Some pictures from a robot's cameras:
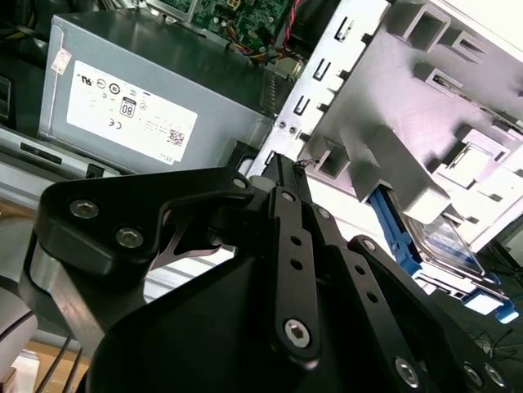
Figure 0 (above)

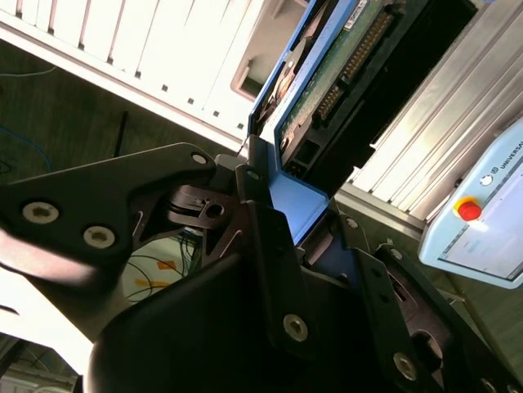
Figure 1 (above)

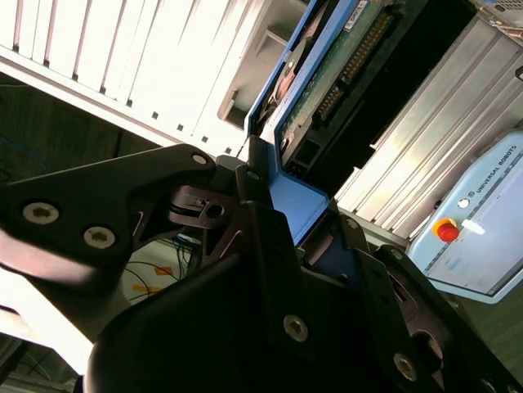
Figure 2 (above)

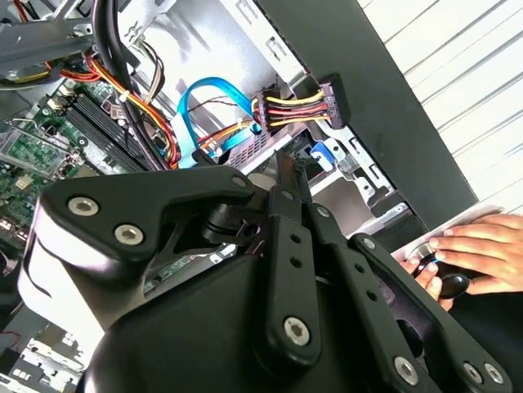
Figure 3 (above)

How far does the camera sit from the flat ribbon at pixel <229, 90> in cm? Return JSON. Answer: {"result_cm": 22.1}
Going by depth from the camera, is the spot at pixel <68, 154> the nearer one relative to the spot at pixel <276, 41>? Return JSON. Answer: {"result": false}
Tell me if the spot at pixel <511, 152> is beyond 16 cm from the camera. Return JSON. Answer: {"result": true}
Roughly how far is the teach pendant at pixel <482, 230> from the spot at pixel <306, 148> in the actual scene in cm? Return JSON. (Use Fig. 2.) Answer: {"result_cm": 53.0}
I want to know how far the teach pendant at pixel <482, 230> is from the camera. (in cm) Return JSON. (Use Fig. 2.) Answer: {"result_cm": 52.3}
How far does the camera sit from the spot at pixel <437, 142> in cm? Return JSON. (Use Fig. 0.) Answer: {"result_cm": 36.6}
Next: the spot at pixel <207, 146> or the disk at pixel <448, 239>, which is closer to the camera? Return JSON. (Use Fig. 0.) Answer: {"result": "spot at pixel <207, 146>"}
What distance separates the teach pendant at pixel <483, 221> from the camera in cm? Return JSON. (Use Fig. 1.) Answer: {"result_cm": 51.1}
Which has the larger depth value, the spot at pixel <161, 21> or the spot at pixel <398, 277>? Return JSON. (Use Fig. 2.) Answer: {"result": "spot at pixel <161, 21>"}
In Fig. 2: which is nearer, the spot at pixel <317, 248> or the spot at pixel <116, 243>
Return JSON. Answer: {"result": "spot at pixel <116, 243>"}
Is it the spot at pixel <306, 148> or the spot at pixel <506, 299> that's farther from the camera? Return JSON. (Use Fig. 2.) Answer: {"result": "spot at pixel <506, 299>"}
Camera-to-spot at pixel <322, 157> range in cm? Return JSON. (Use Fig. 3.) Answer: {"result_cm": 19.7}
